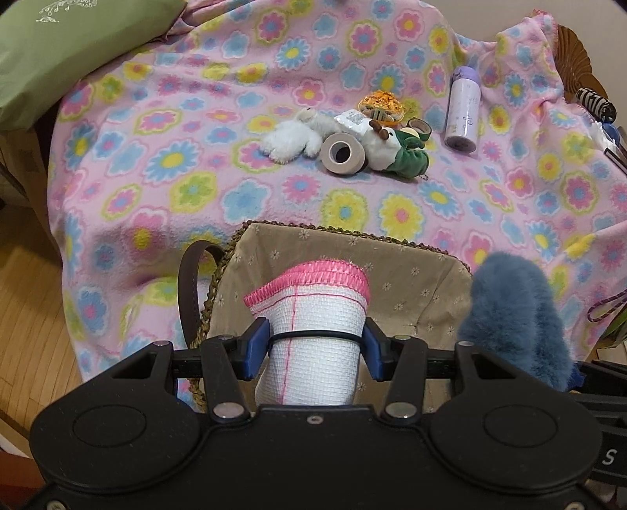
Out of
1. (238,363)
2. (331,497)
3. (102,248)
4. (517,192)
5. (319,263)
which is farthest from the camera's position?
(517,192)

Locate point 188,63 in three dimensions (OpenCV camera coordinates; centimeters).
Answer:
(-23.4, -35.4, 41.5)

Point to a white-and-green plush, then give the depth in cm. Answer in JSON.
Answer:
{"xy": [396, 151], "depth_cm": 32.6}

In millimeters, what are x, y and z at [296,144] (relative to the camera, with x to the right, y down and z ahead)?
(-23, -132, 332)

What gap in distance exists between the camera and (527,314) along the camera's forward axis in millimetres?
125

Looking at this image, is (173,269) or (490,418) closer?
(490,418)

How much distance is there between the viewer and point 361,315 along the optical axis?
0.13 m

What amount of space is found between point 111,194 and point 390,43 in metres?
0.53

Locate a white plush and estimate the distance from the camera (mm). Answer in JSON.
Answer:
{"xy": [290, 137], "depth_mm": 332}

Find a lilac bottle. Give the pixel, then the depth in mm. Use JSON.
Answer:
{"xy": [463, 110], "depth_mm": 443}

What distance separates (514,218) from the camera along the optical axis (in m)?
0.36

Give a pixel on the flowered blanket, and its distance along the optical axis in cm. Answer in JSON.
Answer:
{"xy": [196, 157], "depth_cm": 30.8}

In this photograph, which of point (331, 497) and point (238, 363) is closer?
point (331, 497)

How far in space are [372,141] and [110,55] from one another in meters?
0.44

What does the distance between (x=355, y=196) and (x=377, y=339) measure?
215 mm

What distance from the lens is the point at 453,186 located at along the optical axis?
383mm

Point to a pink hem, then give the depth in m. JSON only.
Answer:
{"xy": [320, 277], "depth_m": 0.133}

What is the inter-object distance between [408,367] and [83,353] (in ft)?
1.19

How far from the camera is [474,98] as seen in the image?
0.44m

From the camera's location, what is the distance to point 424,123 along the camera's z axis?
1.571 feet

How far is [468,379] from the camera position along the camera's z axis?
6.9 cm

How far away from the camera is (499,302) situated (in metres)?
0.14
